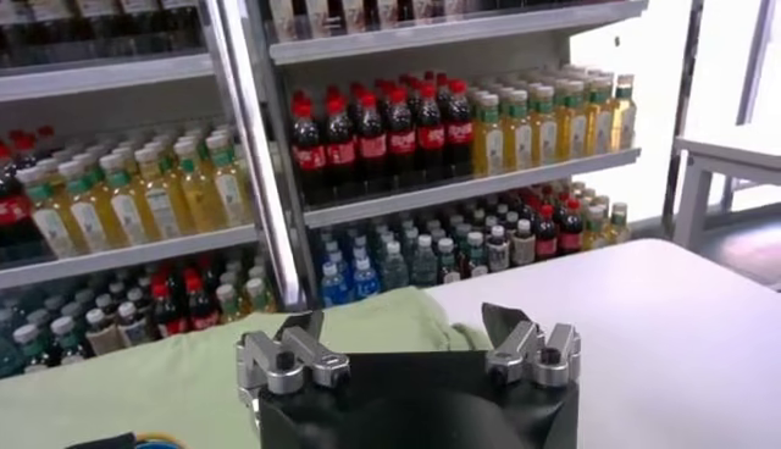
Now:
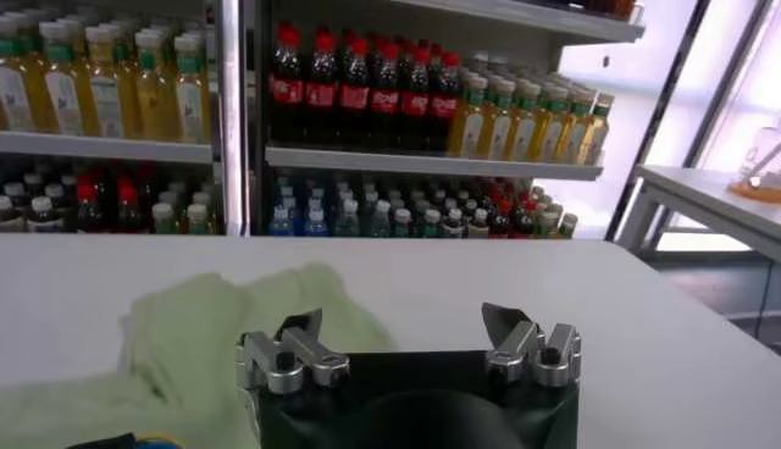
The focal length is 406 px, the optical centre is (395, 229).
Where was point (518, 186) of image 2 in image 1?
[556, 186]
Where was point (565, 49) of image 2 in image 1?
[572, 39]
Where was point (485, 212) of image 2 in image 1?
[527, 222]
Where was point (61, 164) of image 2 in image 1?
[136, 268]
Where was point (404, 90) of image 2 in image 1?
[419, 127]
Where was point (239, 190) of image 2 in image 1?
[288, 258]
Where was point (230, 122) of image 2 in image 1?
[266, 198]
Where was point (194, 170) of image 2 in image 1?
[245, 247]
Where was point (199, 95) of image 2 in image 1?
[236, 183]
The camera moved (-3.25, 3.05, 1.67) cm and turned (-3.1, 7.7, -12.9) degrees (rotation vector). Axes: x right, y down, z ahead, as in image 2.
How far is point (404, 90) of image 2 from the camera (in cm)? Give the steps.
Match in image 1: (419, 127)
Lens distortion: small
Without the rotation = (419, 127) rotated by (3.1, -7.7, 12.9) degrees = (390, 106)
Disparity in y = 106 - 90 = 16 px
Pixels from centre = 106 - 229 = -123 px
Depth = (focal length * move down - pixels from centre * move ahead) / disparity = (406 * 3.05 - (-123) * 1.67) / 16 = (1238.3 - (-205.41)) / 16 = 1443.71 / 16 = 90.2 cm
